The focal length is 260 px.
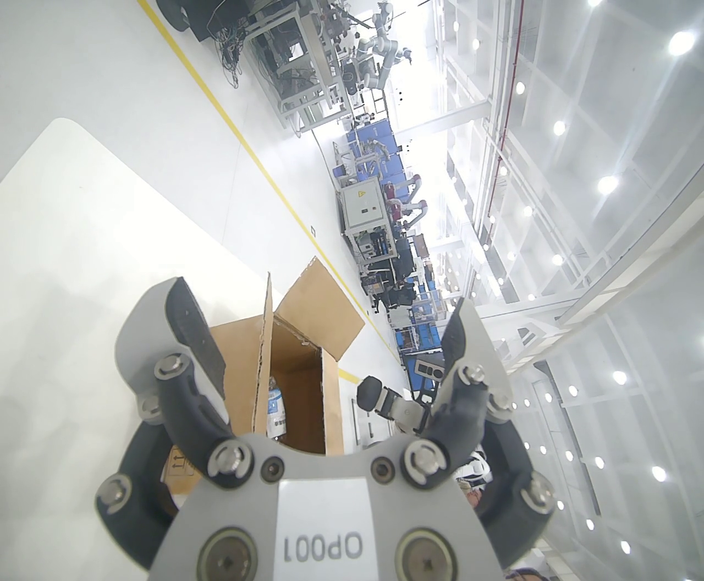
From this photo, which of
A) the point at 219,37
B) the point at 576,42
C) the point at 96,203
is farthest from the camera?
the point at 576,42

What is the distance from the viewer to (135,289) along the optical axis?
1.228 ft

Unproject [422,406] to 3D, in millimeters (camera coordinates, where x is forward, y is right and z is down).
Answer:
(450, 151, 206)

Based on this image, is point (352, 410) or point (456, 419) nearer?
point (456, 419)

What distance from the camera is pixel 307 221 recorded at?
3253mm

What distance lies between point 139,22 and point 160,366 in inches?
82.87

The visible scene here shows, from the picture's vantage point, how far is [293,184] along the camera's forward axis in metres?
3.104

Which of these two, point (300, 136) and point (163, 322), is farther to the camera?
point (300, 136)

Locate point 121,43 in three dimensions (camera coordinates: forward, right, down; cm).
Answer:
(111.5, -101.6, -116.1)

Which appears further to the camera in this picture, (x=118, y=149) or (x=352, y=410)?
(x=352, y=410)

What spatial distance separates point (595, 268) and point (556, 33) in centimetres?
349.4

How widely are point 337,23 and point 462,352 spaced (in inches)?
169.12

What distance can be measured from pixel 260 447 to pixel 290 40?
4134 mm

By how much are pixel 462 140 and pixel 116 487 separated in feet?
26.674

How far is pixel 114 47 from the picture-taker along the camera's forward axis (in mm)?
1073

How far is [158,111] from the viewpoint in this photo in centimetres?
129.2

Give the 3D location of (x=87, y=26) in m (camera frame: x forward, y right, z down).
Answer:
(0.943, -1.054, -1.108)

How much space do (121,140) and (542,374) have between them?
8459 millimetres

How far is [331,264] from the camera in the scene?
384.1 centimetres

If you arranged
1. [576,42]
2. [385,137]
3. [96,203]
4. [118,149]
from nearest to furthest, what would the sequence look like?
1. [96,203]
2. [118,149]
3. [576,42]
4. [385,137]

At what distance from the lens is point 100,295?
0.325 metres

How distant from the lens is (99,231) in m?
0.341

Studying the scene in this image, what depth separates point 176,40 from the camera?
152.9cm
